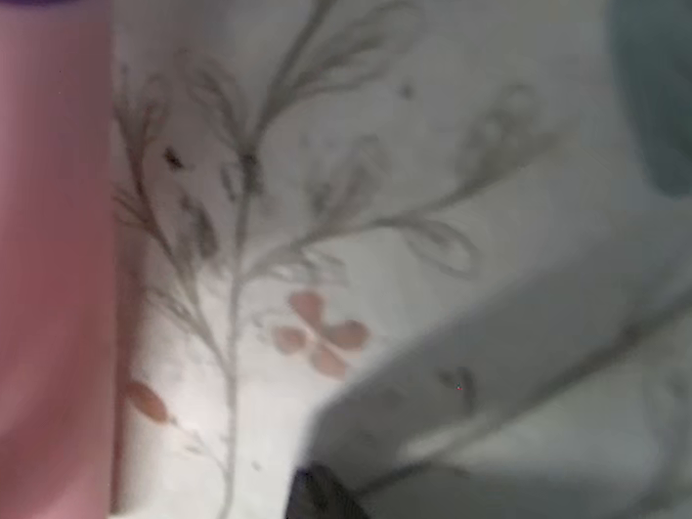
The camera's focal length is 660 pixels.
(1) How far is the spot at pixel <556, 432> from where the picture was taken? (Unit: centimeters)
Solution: Approx. 9.6 cm
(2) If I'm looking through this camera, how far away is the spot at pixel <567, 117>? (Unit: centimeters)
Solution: Approx. 7.9 cm
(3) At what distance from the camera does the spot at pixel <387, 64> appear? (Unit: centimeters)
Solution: Approx. 7.9 cm
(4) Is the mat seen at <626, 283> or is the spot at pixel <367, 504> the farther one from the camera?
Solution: The spot at pixel <367, 504>
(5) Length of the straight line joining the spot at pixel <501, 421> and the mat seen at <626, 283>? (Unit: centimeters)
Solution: Approx. 2.2 cm
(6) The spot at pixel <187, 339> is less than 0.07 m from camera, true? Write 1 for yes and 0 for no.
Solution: 0
